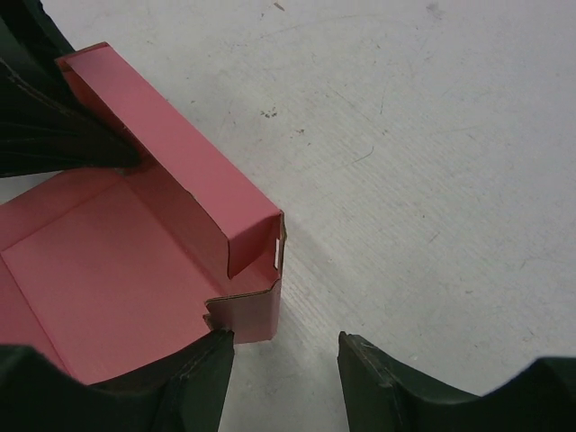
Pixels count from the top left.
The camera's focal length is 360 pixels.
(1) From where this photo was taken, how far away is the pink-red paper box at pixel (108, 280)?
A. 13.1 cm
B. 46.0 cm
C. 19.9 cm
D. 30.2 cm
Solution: C
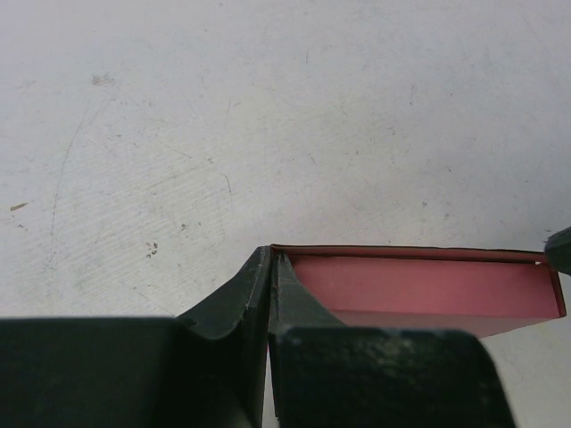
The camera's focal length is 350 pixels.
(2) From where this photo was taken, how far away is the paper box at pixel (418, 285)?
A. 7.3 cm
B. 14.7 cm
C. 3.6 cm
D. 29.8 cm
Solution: B
